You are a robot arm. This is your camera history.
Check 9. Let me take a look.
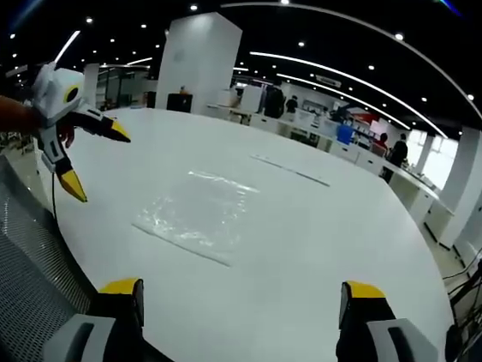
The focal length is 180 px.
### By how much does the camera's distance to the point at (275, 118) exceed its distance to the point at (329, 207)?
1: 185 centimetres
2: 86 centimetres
1

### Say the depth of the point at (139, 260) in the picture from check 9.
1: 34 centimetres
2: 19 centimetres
2

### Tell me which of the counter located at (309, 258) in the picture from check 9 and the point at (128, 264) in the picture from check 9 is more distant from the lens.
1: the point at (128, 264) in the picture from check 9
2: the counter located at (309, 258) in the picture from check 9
2

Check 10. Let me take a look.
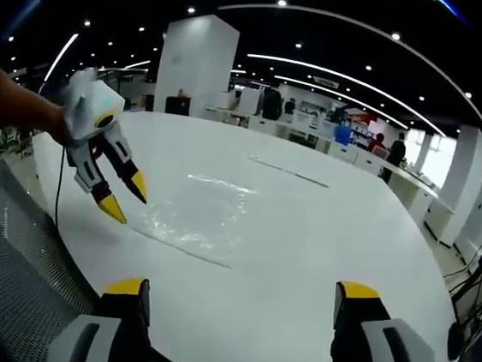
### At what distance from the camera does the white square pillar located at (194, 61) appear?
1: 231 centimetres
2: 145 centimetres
1

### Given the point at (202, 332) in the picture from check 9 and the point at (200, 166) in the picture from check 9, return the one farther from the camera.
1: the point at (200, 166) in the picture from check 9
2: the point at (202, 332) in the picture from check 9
1

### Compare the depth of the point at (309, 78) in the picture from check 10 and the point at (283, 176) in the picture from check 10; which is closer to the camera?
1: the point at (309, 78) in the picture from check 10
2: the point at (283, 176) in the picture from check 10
2

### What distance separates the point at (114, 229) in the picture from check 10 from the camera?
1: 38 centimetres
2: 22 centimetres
2

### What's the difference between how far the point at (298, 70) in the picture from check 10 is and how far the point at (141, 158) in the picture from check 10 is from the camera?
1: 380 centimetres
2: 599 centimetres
1

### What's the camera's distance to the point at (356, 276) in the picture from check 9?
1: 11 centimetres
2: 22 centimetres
2

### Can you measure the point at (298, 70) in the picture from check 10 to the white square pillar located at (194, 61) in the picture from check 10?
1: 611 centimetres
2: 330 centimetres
2

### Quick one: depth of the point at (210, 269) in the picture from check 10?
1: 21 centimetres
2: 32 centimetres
1

